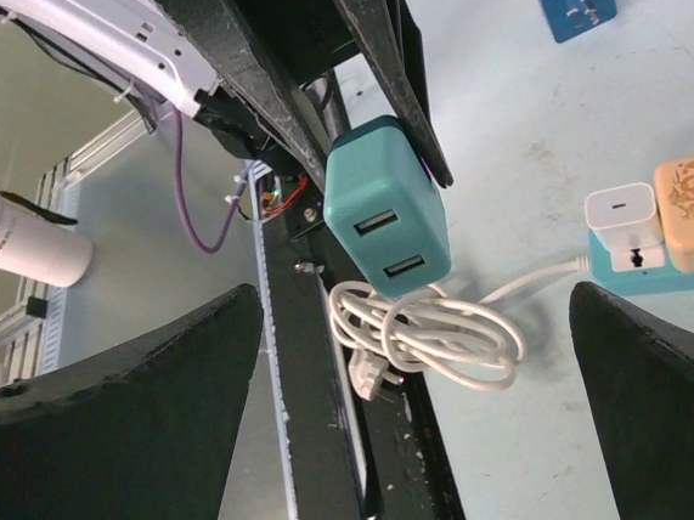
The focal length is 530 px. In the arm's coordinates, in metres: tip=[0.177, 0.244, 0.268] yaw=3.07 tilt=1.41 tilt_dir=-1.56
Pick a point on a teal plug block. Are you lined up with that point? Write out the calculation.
Teal plug block: at (384, 207)
Where the gripper would land if lowered vertically: (595, 422)
Gap right in the image ≈ 0.001 m
Gap up in the image ≈ 0.018 m
Image right, in the arm's axes = (cos(yaw), sin(yaw)) = (cos(3.07), sin(3.07)) = (-0.997, 0.072)
Image up, in the arm's axes = (-sin(yaw), cos(yaw)) = (-0.072, -0.997)
Move = gap right × image right + gap up × image up = 0.001 × (-0.997, 0.072) + 0.018 × (-0.072, -0.997) = (-0.002, -0.018) m
Goal = tip + move = (0.177, 0.244) + (-0.002, -0.018) = (0.175, 0.226) m
Distance to move = √((-0.002)² + (-0.018)²) = 0.018 m
Lined up (within 0.02 m)? 0.018 < 0.02, so yes
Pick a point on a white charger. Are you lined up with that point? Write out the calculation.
White charger: at (621, 210)
Where the gripper would land if lowered vertically: (595, 422)
Gap right in the image ≈ 0.049 m
Gap up in the image ≈ 0.113 m
Image right, in the arm's axes = (cos(yaw), sin(yaw)) = (cos(3.07), sin(3.07)) = (-0.997, 0.072)
Image up, in the arm's axes = (-sin(yaw), cos(yaw)) = (-0.072, -0.997)
Move = gap right × image right + gap up × image up = 0.049 × (-0.997, 0.072) + 0.113 × (-0.072, -0.997) = (-0.057, -0.109) m
Goal = tip + move = (0.177, 0.244) + (-0.057, -0.109) = (0.120, 0.135) m
Distance to move = √((-0.057)² + (-0.109)²) = 0.123 m
Lined up (within 0.02 m)? 0.123 ≥ 0.02, so no
